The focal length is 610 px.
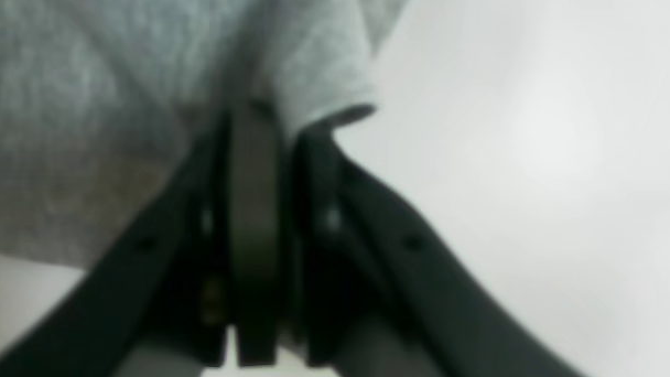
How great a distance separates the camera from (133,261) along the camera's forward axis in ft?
0.258

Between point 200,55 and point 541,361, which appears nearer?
point 541,361

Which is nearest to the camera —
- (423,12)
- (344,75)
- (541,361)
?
(541,361)

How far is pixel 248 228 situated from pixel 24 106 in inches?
3.11

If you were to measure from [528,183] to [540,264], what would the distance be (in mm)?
23

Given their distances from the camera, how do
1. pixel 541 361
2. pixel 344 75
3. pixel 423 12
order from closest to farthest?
pixel 541 361
pixel 344 75
pixel 423 12

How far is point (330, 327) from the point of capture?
9.9 centimetres

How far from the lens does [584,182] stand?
0.571 ft

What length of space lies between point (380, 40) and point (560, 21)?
1.92 inches

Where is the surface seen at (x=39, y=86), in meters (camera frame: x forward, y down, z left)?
(0.135, -0.024, 0.069)

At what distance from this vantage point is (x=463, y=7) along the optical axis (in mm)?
165

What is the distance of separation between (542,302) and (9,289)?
152 mm

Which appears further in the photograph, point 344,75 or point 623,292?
point 623,292

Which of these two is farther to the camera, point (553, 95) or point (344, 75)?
point (553, 95)

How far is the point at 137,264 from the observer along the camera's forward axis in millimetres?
78

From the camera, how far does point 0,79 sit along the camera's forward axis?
13.4 centimetres

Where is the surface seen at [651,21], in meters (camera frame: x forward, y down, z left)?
(0.169, -0.045, -0.084)

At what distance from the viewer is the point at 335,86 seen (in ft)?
0.366

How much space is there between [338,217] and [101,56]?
76 millimetres

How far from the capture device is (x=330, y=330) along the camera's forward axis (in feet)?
0.327

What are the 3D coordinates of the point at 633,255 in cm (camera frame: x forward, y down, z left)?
(17.8, 1.9, -8.3)

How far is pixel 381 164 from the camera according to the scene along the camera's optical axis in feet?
0.554
